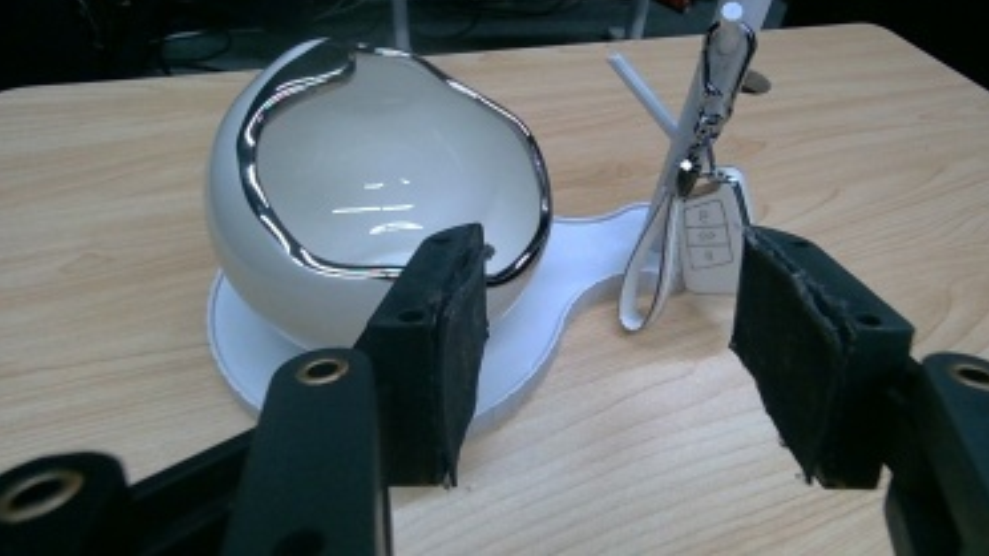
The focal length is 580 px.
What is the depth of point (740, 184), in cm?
26.5
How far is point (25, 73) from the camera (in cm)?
121.0
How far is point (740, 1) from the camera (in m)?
0.228
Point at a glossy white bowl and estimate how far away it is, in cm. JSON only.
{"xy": [368, 155], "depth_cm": 27.6}
